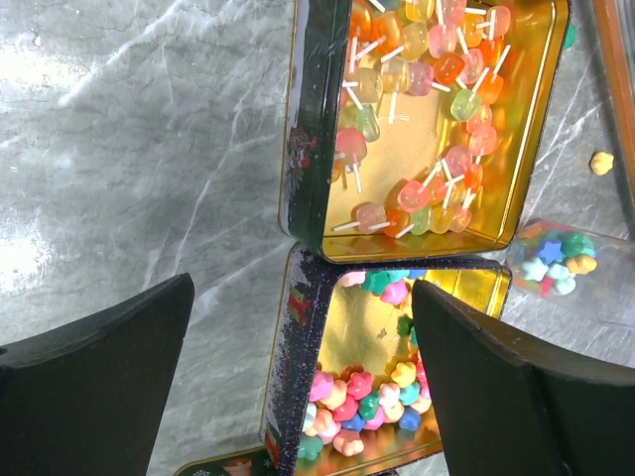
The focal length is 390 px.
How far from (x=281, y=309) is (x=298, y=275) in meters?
0.035

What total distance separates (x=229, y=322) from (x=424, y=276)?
6.32 inches

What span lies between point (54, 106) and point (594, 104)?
451 mm

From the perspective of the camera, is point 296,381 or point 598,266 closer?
point 296,381

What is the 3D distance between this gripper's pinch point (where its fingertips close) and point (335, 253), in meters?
0.081

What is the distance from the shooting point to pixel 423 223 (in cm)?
29.6

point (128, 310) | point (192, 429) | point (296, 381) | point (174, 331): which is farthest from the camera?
point (192, 429)

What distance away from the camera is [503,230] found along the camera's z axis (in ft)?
0.961

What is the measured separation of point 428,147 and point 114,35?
21.1 cm

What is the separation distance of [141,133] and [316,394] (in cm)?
21.0

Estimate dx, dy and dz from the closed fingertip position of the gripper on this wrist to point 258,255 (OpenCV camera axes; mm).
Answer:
(-32, -8, 103)

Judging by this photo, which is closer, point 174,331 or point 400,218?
point 174,331

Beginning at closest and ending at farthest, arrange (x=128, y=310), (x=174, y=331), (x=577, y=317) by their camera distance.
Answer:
(x=128, y=310)
(x=174, y=331)
(x=577, y=317)

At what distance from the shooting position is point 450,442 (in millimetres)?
105

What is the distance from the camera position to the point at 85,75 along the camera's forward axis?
0.182 m

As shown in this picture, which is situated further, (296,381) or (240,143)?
(296,381)

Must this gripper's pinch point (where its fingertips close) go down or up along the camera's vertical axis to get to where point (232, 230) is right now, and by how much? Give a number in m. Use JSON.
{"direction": "up", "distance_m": 0.024}

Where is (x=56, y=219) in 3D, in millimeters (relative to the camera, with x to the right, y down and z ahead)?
(-130, -10, 193)

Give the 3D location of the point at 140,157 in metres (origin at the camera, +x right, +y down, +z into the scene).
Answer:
(-0.092, -0.044, 0.203)

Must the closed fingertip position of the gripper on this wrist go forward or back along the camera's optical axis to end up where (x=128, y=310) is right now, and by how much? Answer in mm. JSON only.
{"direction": "back", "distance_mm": 45}

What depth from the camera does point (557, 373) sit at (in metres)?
0.063

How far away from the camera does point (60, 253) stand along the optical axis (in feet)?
0.650

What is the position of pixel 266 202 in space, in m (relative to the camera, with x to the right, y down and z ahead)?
(-0.031, -0.024, 0.244)

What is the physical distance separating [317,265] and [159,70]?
135mm

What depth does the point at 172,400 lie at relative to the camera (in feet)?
0.833

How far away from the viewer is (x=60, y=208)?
0.631 ft

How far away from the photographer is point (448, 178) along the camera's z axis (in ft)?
0.980
